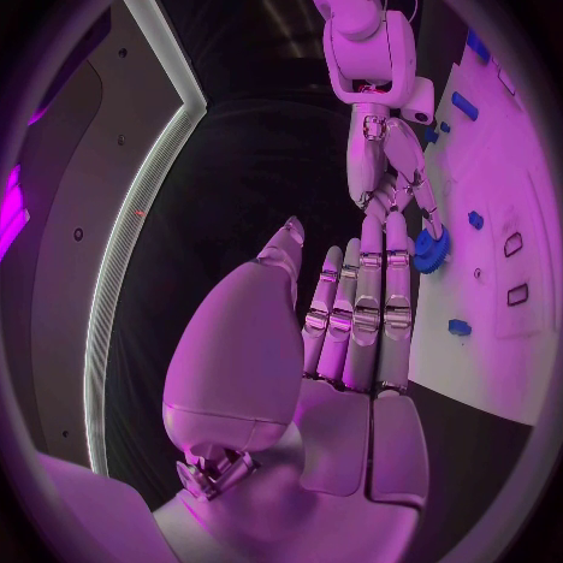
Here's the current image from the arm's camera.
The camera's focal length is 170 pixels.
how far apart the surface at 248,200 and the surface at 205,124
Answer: 105.4 cm.
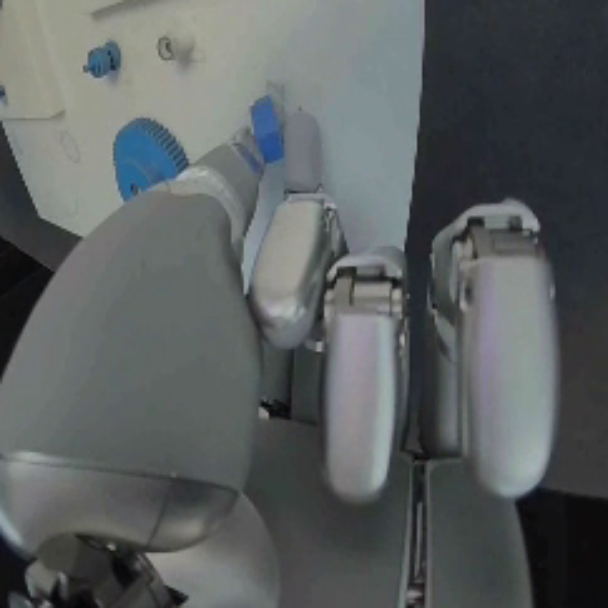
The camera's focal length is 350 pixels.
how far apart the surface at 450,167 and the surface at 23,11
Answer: 27.6 cm.
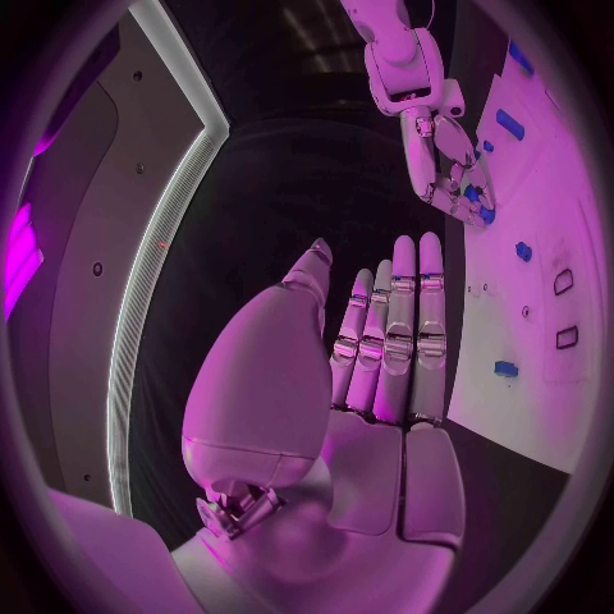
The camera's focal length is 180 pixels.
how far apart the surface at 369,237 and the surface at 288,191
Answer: 46.9 cm.
